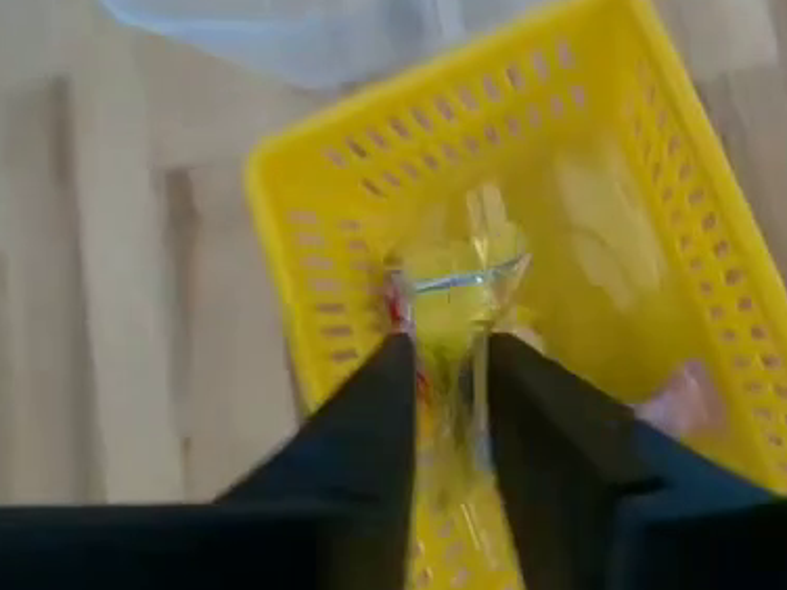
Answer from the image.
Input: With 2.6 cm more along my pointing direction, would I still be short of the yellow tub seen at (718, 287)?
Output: yep
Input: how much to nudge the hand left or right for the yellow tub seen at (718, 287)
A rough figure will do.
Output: For the yellow tub seen at (718, 287): 7 cm right.
